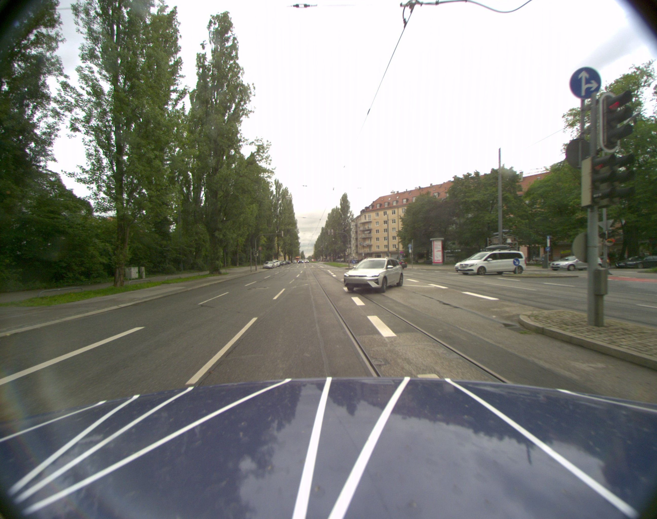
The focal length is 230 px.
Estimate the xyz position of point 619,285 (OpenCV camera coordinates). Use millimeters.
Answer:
(14312, 1169, 11386)

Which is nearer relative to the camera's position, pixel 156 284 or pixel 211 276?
pixel 156 284

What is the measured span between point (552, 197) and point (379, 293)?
39.7 metres

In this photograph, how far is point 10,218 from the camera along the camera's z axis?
497 inches

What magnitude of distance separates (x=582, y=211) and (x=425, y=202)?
148ft

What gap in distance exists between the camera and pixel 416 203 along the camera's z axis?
42727 millimetres

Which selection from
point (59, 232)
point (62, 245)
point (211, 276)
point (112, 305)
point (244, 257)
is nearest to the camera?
point (112, 305)

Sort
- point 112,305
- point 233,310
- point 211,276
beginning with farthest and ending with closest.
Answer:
1. point 211,276
2. point 112,305
3. point 233,310

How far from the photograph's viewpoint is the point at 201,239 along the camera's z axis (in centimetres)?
3098

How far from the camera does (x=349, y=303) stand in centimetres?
837

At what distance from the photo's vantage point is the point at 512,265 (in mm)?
17969

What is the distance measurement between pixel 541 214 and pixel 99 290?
176 ft

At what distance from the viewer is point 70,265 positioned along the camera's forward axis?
17099mm

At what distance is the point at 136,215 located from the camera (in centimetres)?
1324

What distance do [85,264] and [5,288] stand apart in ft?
14.6

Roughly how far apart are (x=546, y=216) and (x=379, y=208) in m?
47.0

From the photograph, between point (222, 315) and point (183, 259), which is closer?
point (222, 315)

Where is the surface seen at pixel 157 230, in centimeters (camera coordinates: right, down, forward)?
(-1900, -342, 2538)

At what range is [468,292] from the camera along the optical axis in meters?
9.76

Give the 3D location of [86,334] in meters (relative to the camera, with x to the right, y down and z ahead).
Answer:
(-6.24, 1.85, 5.92)

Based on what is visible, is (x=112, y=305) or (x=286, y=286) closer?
(x=112, y=305)

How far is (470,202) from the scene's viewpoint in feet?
119

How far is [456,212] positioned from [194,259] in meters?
40.8
